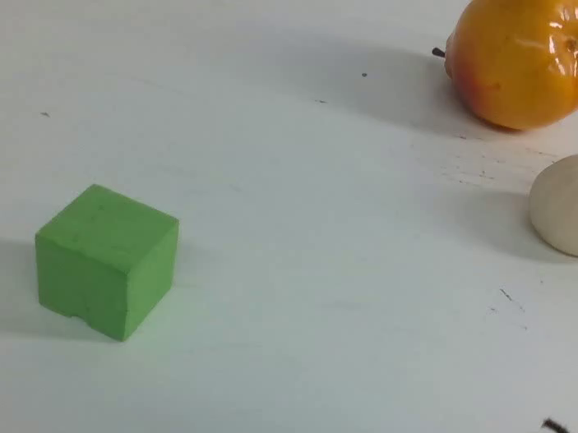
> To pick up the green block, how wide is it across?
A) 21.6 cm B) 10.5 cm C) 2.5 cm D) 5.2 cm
D
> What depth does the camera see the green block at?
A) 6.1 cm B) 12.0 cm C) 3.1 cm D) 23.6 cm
D
